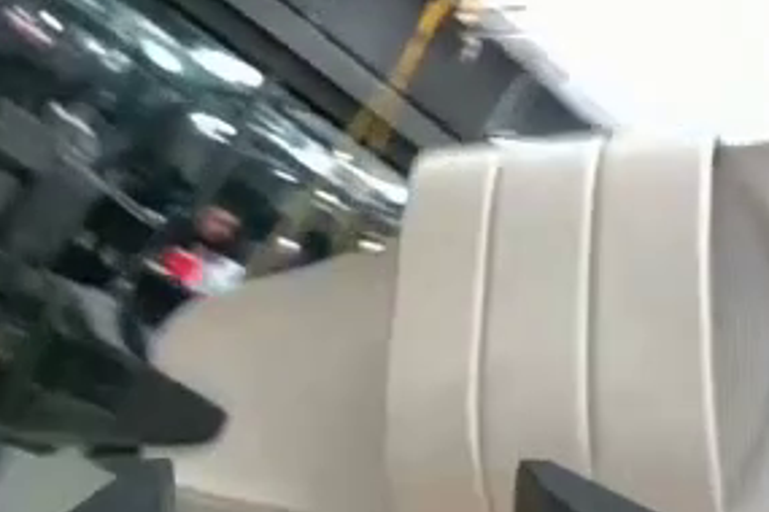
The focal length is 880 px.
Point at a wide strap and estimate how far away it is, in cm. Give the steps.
Pixel: (651, 324)
Opposite edges: (593, 340), (711, 336)
Size in the image = √((711 - 593)² + (340 - 336)²) = 118 px
Actual size ≈ 2.7 cm
Distance from the camera = focal length × actual size / size in the image = 880 × 2.7 / 118 = 20.1 cm
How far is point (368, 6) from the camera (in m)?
4.612
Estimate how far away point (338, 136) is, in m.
4.787
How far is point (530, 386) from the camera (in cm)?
22.4
